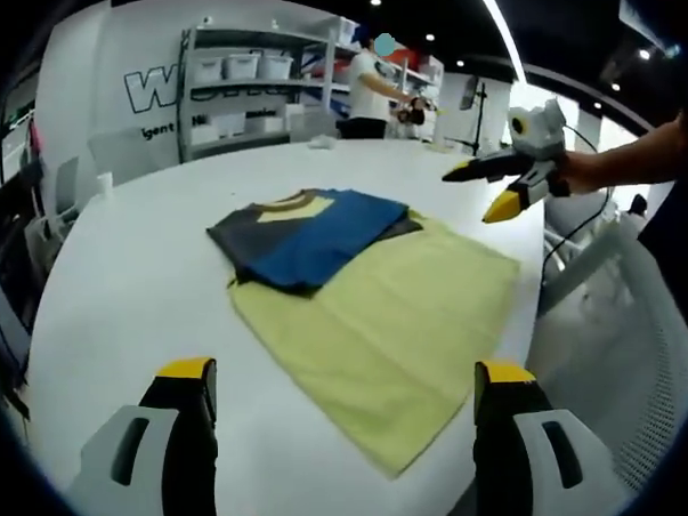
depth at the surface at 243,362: 17.7 centimeters.
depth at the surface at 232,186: 53.2 centimeters.
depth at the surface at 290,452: 12.0 centimeters.
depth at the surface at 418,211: 46.7 centimeters.
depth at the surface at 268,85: 225.9 centimeters.
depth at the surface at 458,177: 29.6 centimeters.
